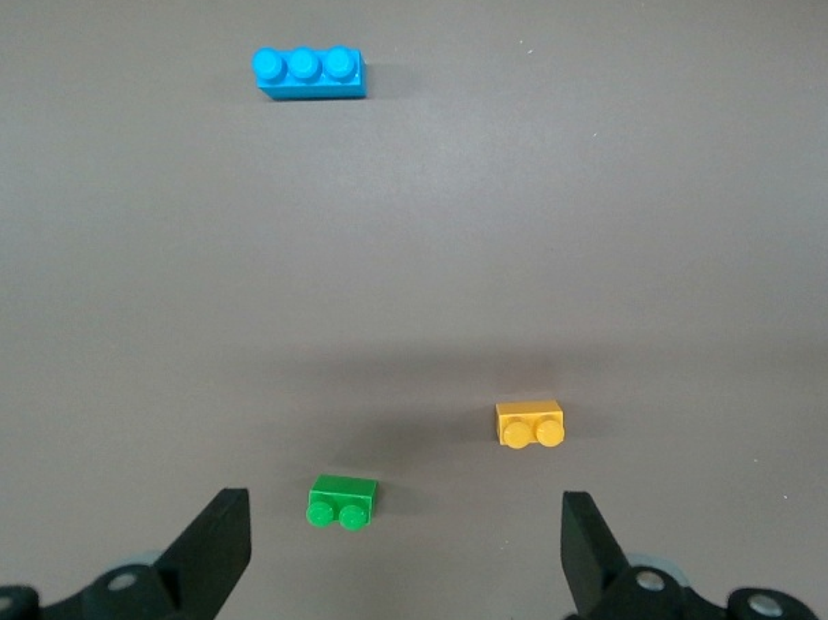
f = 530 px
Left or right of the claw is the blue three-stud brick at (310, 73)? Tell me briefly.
Left.
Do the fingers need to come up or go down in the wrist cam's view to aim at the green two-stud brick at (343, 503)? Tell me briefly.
It's down.
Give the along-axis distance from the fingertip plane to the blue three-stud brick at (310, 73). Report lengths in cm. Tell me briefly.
Around 33 centimeters to go.
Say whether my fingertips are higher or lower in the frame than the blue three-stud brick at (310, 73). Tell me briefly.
In the frame, the fingertips appear lower than the blue three-stud brick at (310, 73).
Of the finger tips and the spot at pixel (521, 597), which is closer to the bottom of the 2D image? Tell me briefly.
The spot at pixel (521, 597) is closer to the bottom edge than the finger tips.
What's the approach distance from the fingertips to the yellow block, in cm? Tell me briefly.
Something like 34 centimeters.
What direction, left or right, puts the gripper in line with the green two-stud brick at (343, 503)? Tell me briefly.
Left, as far as I can tell.
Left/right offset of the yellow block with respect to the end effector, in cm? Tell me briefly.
My estimate is 10 centimeters to the right.
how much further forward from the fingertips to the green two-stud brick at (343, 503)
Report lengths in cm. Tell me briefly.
I'd say 35 centimeters.
